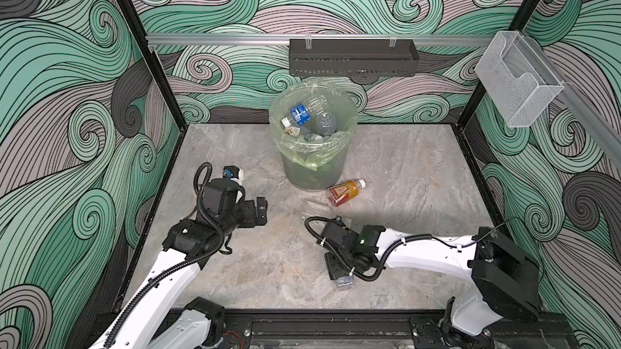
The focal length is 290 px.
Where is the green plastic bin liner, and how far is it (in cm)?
(342, 101), 94.4 cm
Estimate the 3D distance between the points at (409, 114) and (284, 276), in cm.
82.0
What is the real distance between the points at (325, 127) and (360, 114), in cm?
35.4
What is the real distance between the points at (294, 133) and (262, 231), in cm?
32.9
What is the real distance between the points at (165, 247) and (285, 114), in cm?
57.0
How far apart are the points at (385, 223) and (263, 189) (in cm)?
42.9
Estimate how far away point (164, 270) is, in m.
0.475
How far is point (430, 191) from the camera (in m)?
1.027
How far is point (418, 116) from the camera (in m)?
1.256
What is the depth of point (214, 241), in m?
0.534
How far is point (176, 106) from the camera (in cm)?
118.0
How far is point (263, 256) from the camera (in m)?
0.883
